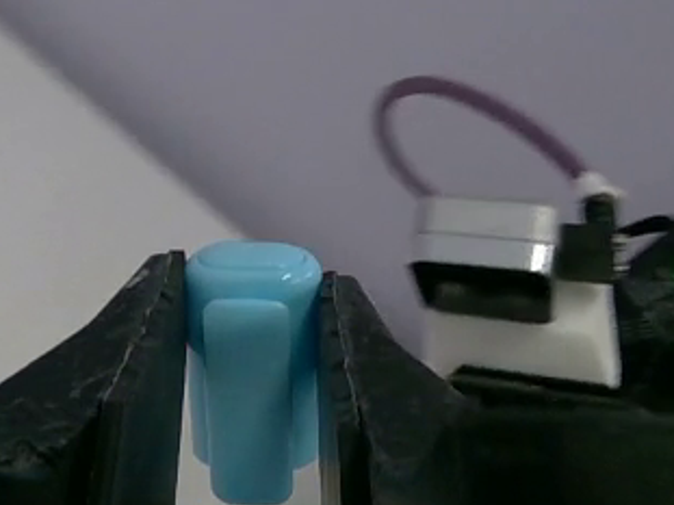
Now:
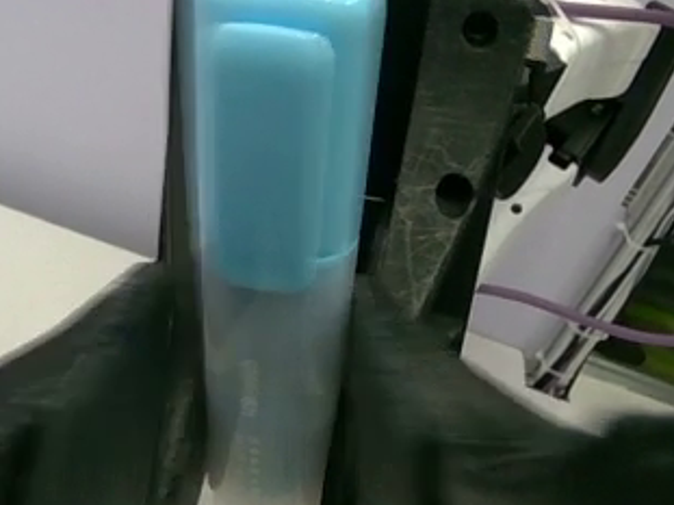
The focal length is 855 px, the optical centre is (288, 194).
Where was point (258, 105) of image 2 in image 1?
moved
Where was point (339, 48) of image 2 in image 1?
moved
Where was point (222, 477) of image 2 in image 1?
moved
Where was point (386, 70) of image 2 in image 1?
moved
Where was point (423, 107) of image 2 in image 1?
moved
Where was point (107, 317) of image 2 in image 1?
on the gripper
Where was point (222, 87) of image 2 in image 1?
moved
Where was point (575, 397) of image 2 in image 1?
out of view
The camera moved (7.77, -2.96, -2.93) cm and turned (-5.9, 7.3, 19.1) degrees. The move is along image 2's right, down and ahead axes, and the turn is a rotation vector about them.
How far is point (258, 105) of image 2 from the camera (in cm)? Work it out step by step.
Same point in image 1: it moved, so can't triangulate
Depth by eye ~ 10.5 cm
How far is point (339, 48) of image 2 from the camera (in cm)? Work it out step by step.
Same point in image 1: it moved, so can't triangulate
Depth by eye ~ 10.1 cm
